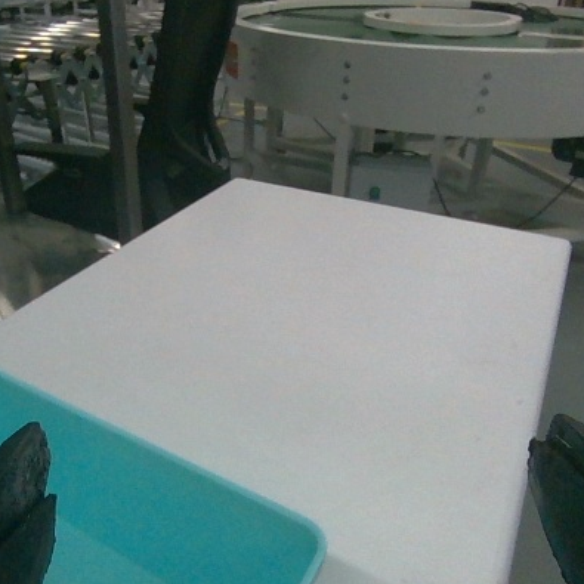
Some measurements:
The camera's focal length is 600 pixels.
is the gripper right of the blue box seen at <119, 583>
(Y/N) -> Y.
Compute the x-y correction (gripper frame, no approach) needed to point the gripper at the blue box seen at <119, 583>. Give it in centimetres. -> The gripper should go 7.9 centimetres to the left and 23.8 centimetres down.
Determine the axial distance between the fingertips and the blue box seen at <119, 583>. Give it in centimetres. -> Something like 13.1 centimetres.
